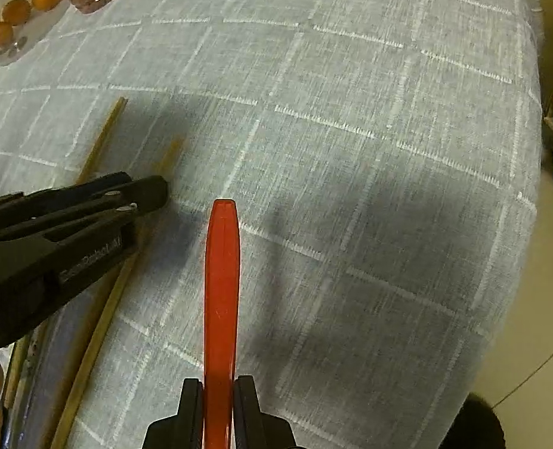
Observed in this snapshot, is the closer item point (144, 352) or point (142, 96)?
point (144, 352)

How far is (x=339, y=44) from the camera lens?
21.4 cm

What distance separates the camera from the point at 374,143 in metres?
0.19

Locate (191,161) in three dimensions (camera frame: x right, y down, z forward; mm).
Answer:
(-49, -38, 210)

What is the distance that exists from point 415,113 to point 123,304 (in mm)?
196

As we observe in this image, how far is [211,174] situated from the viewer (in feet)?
0.67

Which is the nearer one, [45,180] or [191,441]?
[191,441]

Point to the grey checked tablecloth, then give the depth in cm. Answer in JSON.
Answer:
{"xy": [337, 113], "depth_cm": 19.8}

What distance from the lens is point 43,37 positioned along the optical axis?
323 millimetres

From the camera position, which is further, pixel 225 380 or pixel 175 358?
pixel 175 358

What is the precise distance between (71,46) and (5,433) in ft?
1.16

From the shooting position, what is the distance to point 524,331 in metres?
0.36

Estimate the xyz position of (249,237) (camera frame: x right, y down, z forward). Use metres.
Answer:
(-0.014, 0.007, 0.186)

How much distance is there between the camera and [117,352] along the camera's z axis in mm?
181

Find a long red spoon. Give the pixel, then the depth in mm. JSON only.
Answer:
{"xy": [222, 293], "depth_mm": 119}

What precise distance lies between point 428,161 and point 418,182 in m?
0.01

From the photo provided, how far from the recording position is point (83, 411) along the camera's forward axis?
174 mm

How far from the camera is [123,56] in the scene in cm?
26.2

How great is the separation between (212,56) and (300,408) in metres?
0.22
